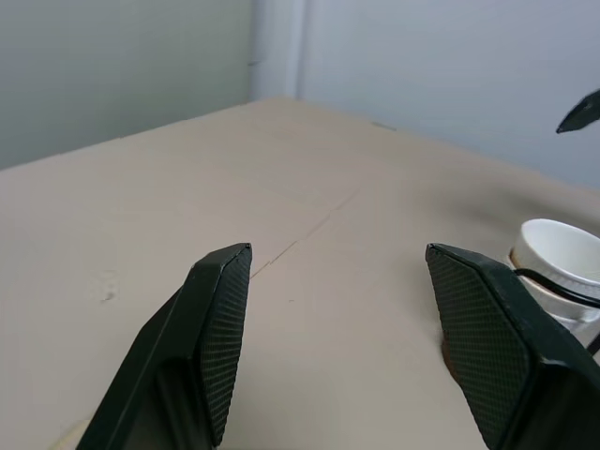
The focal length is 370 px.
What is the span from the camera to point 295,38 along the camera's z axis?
1010 mm

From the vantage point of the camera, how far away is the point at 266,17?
0.99 meters

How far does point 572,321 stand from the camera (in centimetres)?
25.2

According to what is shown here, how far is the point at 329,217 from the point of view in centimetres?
50.8

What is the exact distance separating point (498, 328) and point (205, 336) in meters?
0.05

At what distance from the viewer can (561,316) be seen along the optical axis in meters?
0.25

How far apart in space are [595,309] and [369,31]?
87.8 centimetres

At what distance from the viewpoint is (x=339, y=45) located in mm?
971

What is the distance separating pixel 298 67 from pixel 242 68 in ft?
0.54

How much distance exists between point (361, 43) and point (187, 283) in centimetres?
101.2

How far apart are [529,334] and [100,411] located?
7.0 centimetres

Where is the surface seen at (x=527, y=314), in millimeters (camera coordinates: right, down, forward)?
(40, 15, 63)

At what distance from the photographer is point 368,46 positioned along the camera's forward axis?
935 mm

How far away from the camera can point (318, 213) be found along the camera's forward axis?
1.697ft

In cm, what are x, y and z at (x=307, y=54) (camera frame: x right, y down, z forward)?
(2.5, -48.5, 102.6)

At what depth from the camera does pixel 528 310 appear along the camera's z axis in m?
0.06

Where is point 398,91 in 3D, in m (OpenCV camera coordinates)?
(0.257, -0.351, 0.942)
